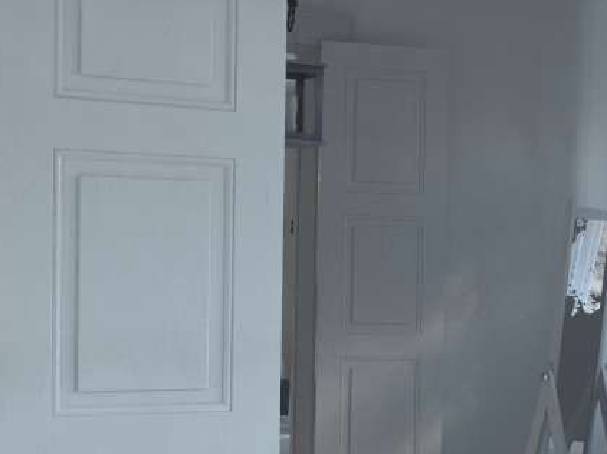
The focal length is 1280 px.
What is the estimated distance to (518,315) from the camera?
6.90 m

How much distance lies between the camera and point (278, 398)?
3131mm

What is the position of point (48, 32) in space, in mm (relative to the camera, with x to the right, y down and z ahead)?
(-559, -428, 2960)

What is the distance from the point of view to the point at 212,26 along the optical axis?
3093mm

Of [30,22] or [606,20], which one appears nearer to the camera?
[30,22]

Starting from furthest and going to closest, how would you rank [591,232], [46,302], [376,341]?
[376,341] > [591,232] > [46,302]

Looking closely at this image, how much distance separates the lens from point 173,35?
3.06 meters

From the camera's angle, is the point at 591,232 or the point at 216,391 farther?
the point at 591,232

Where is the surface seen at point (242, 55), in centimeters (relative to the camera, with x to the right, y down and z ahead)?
(-14, -41, 312)

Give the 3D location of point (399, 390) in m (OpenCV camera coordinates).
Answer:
(0.49, 0.83, 6.49)

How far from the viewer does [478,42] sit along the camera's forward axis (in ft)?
22.5

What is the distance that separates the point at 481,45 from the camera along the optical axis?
270 inches

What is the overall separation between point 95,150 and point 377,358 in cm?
368

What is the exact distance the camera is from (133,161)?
3029 mm

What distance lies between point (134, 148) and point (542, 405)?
2.11 metres

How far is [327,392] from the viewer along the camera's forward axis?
6.41 m

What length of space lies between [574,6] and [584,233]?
2.74 metres

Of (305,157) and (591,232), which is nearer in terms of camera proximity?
(591,232)

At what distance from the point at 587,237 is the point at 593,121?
2548mm

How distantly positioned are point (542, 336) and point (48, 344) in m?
4.45

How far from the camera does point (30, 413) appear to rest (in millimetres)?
2927

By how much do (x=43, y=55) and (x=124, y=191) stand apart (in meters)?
0.34

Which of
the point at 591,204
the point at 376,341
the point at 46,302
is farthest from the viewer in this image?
the point at 591,204
